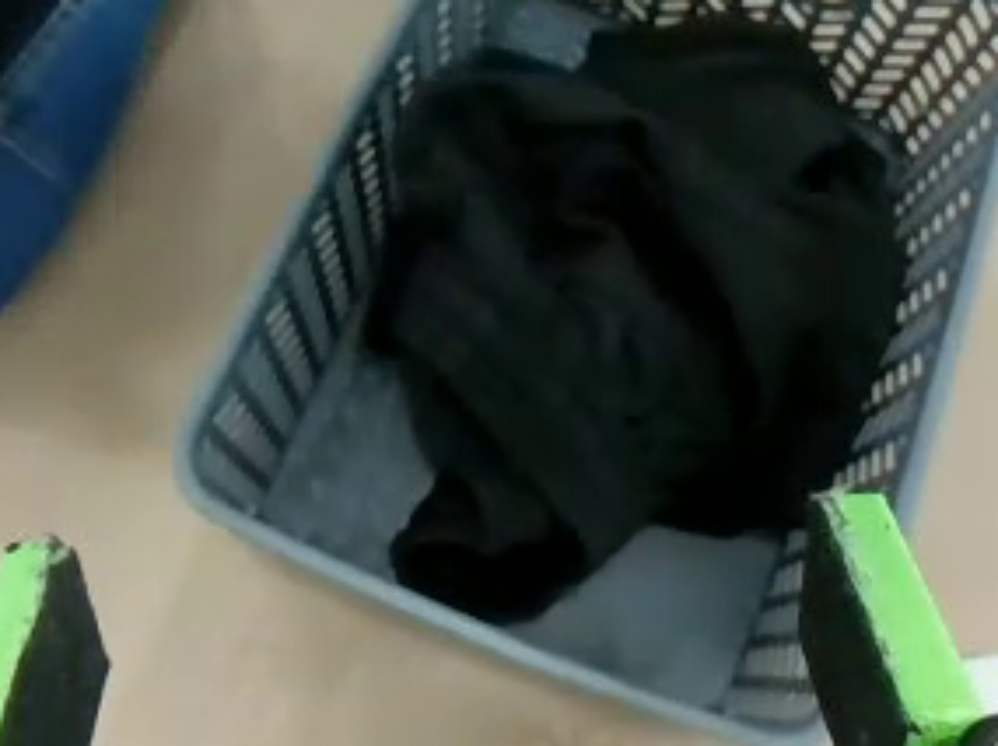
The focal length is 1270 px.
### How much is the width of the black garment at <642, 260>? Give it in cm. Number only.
20.7

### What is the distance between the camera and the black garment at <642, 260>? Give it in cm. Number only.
40.6

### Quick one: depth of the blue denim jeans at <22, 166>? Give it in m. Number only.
0.488

